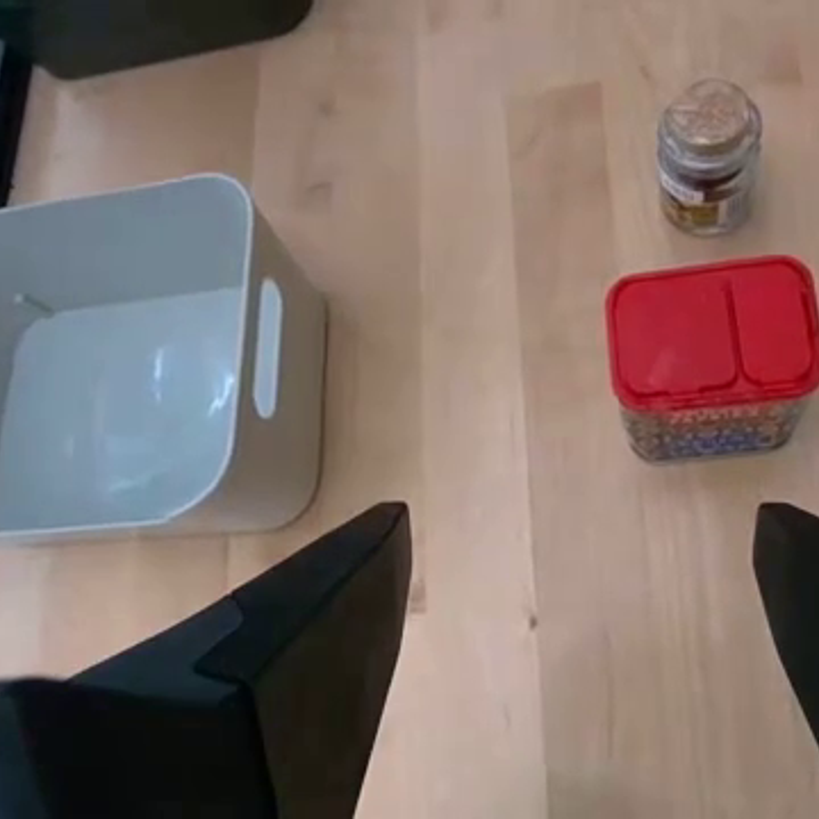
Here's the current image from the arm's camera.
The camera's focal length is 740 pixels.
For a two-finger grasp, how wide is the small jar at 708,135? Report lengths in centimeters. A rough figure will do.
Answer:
Around 4 cm, I'd say.
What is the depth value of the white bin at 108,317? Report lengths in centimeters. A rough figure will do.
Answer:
Approximately 38 cm.
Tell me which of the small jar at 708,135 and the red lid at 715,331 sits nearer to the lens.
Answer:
The red lid is closer to the camera.
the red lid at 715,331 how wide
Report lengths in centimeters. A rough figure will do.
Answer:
6 cm or so.
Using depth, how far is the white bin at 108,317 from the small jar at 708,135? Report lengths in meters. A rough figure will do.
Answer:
They're about 0.31 m apart.
